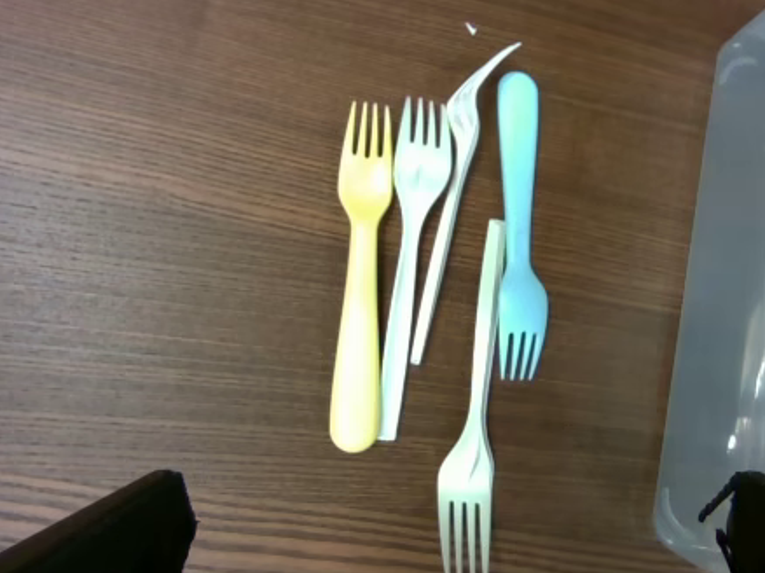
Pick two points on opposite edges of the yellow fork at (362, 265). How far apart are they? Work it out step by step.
Actual span ≈ 16.0 cm
Edge pixels: (355, 451), (368, 115)
Span in pixels = √((368 - 355)² + (451 - 115)²) = 336 px
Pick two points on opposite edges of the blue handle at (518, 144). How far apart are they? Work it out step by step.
Actual span ≈ 10.0 cm
Edge pixels: (518, 72), (518, 262)
Span in pixels = 262 - 72 = 190 px
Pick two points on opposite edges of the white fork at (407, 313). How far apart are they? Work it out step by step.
Actual span ≈ 16.4 cm
Edge pixels: (395, 437), (428, 103)
Span in pixels = √((428 - 395)² + (437 - 103)²) = 336 px
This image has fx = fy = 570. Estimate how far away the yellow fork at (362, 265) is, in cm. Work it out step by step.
Depth = focal length · actual span / span in pixels = 570 · 16.0 / 336 = 27.1 cm
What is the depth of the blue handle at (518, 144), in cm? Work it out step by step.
Depth = focal length · actual span / span in pixels = 570 · 10.0 / 190 = 30.0 cm
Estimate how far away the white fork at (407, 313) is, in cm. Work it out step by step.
Depth = focal length · actual span / span in pixels = 570 · 16.4 / 336 = 27.8 cm
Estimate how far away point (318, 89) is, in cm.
27.2
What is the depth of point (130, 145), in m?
0.247
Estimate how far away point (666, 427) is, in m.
0.300
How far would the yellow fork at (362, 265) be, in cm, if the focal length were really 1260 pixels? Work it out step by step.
Depth = focal length · actual span / span in pixels = 1260 · 16.0 / 336 = 60.0 cm
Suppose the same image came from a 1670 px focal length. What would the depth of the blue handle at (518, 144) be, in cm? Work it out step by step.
Depth = focal length · actual span / span in pixels = 1670 · 10.0 / 190 = 87.9 cm
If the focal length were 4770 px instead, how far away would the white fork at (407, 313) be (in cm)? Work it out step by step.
Depth = focal length · actual span / span in pixels = 4770 · 16.4 / 336 = 232.8 cm
